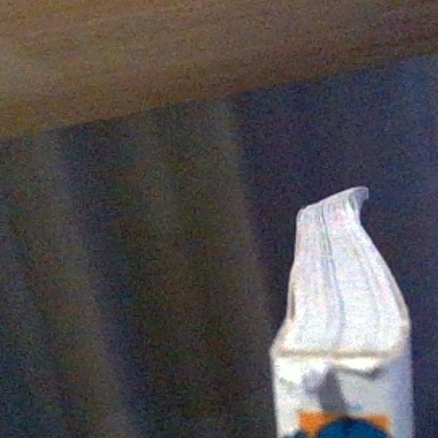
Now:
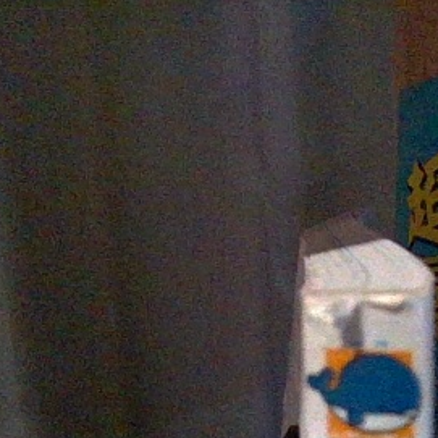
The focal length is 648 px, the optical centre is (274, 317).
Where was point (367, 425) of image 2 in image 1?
moved
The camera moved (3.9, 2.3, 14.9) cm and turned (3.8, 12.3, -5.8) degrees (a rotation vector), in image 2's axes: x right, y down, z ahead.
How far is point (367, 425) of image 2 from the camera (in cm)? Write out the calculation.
Same point in image 1: it moved, so can't triangulate
Estimated depth ≈ 6.2 cm
